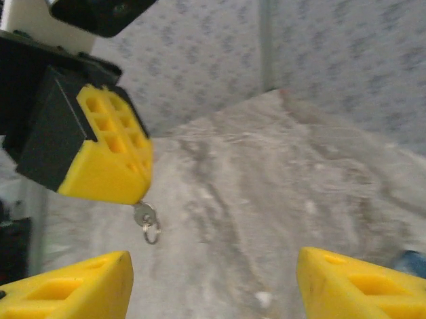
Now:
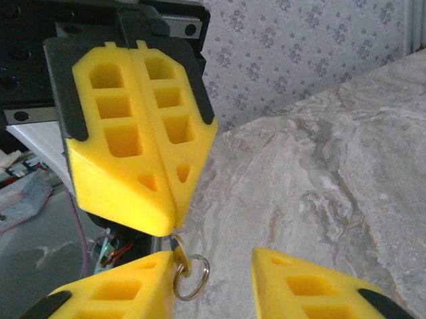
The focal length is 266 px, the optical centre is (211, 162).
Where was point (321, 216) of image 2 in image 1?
[198, 221]
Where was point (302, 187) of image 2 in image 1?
[183, 199]
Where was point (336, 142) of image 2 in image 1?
[211, 160]
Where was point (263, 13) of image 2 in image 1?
[148, 46]
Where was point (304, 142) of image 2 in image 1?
[185, 160]
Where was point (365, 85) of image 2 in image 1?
[233, 114]
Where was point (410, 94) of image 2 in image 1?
[262, 123]
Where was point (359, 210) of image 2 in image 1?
[228, 213]
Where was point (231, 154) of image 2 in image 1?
hidden
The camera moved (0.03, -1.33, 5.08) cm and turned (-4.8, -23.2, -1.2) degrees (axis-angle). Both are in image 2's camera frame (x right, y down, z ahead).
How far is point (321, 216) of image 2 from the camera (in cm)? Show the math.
Match in image 1: (198, 221)
Lens distortion: small
Corrected for the turn = (198, 221) rotated by (4.8, 23.2, 1.2) degrees = (308, 202)
Shift in y = 202 - 216 = -14 px
Pixels from centre = 202 - 162 = 40 px
Depth = (focal length * move down - pixels from centre * move ahead) / shift = (266 * (-1.33) - 40 * 5.08) / (-14) = (-353.78 - 203.2) / (-14) = -556.98 / (-14) = 39.8 cm
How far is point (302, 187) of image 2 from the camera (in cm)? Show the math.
Match in image 1: (183, 199)
Lens distortion: small
Corrected for the turn = (183, 199) rotated by (4.8, 23.2, 1.2) degrees = (293, 178)
Shift in x = 293 - 302 = -9 px, too small to triangulate
Depth ~ 45.5 cm
